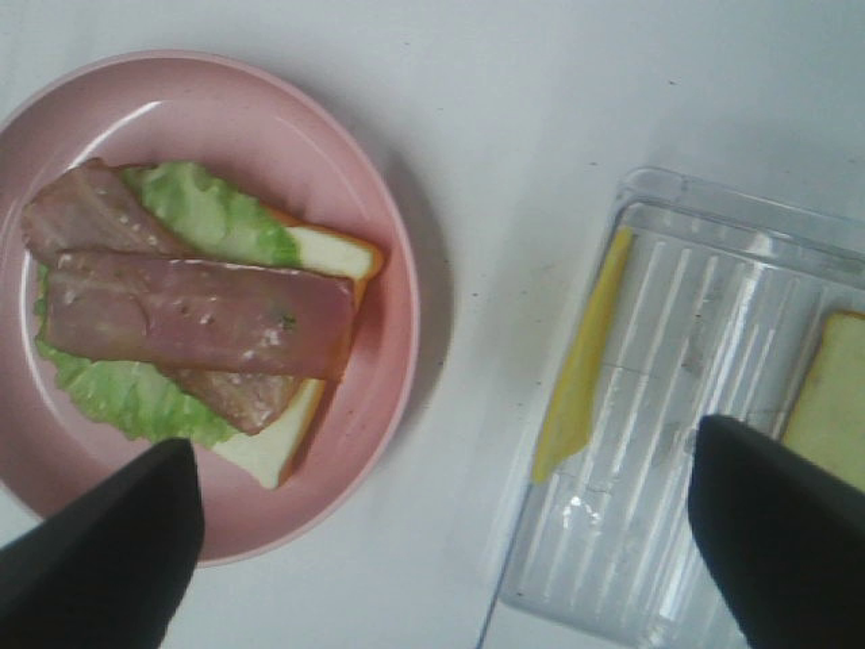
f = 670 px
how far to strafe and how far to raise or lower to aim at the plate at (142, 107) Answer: Left 12.0cm; up 4.5cm
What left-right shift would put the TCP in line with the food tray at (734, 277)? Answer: Right 12.7cm
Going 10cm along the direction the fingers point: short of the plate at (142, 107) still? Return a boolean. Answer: True
